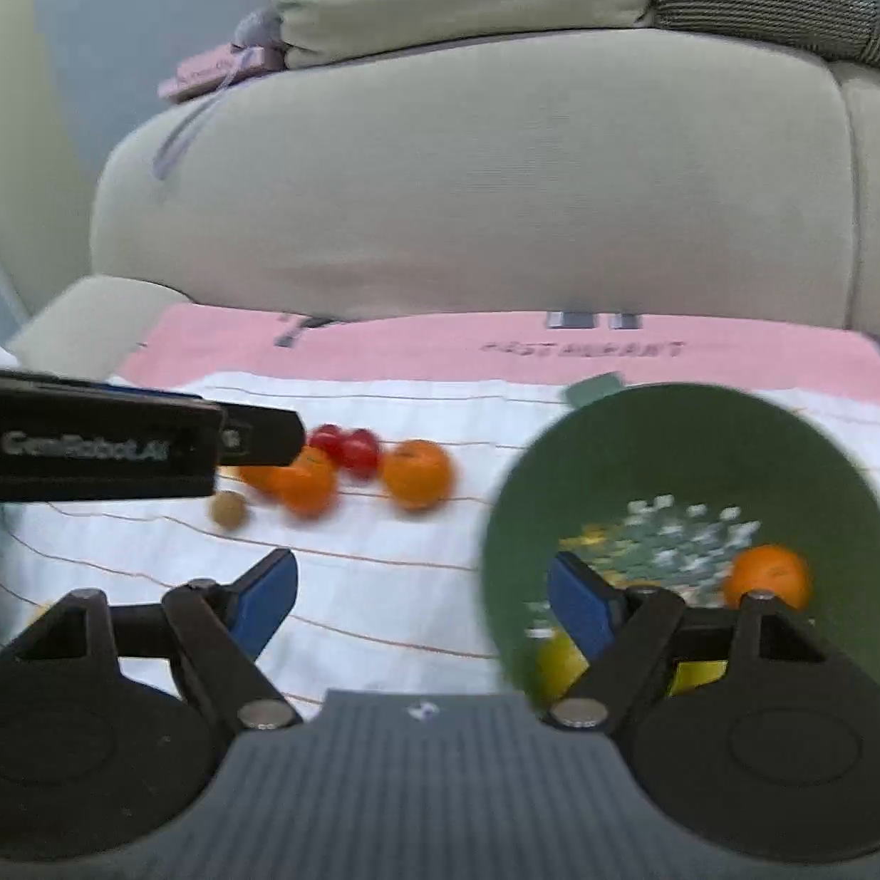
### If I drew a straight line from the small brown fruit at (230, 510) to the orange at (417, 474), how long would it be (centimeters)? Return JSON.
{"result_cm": 13.3}

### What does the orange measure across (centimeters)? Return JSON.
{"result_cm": 4.6}

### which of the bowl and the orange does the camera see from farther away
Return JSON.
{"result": "orange"}

